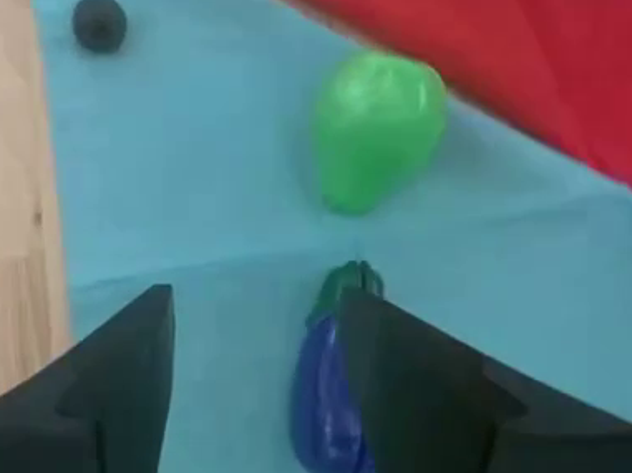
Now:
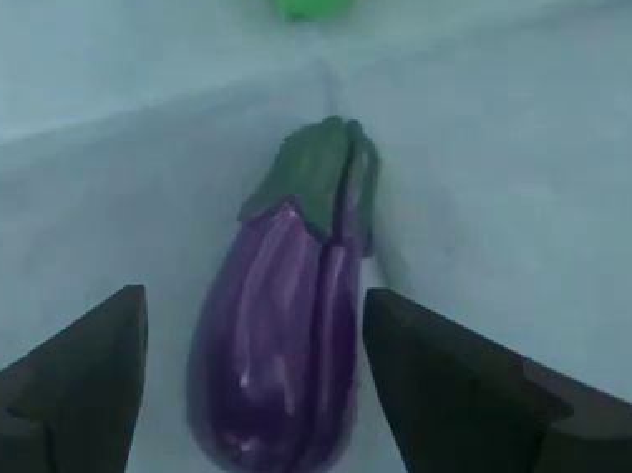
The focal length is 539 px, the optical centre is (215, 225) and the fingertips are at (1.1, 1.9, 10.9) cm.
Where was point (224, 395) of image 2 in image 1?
[316, 436]
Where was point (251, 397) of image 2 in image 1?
[332, 437]
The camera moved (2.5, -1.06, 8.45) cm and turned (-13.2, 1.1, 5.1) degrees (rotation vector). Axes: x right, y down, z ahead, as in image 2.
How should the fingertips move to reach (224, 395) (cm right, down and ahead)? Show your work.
Match in image 1: (316, 436)
Lens distortion: small
Corrected for the turn = (316, 436) rotated by (13.2, -1.1, -5.1) degrees = (312, 294)
Parallax in y = 294 - 395 = -101 px
Pixels from centre = 294 - 225 = 69 px
Depth = (focal length * move down - pixels from centre * move ahead) / parallax = (539 * (-1.06) - 69 * 8.45) / (-101) = (-571.34 - 583.05) / (-101) = -1154.39 / (-101) = 11.4 cm
Right of the camera = (x - centre x) * depth / focal length = (224 - 215) * 11.4 / 539 = 0.2 cm
Down from the camera = (y - centre y) * depth / focal length = (395 - 225) * 11.4 / 539 = 3.6 cm
From the fingertips = (right, down, depth) - fingertips = (0.2, 3.6, 11.4) - (1.1, 1.9, 10.9) = (-0.9, 1.7, 0.5) cm
Between the fingers? no
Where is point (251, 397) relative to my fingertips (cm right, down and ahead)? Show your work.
Match in image 1: (332, 437)
Lens distortion: small
Corrected for the turn = (332, 437) rotated by (13.2, -1.1, -5.1) degrees = (327, 293)
Parallax in y = 293 - 397 = -104 px
Pixels from centre = 293 - 225 = 68 px
Depth = (focal length * move down - pixels from centre * move ahead) / parallax = (539 * (-1.06) - 68 * 8.45) / (-104) = (-571.34 - 574.6) / (-104) = -1145.94 / (-104) = 11.0 cm
Right of the camera = (x - centre x) * depth / focal length = (251 - 215) * 11.0 / 539 = 0.7 cm
Down from the camera = (y - centre y) * depth / focal length = (397 - 225) * 11.0 / 539 = 3.5 cm
From the fingertips = (right, down, depth) - fingertips = (0.7, 3.5, 11.0) - (1.1, 1.9, 10.9) = (-0.4, 1.6, 0.1) cm
Between the fingers? maybe
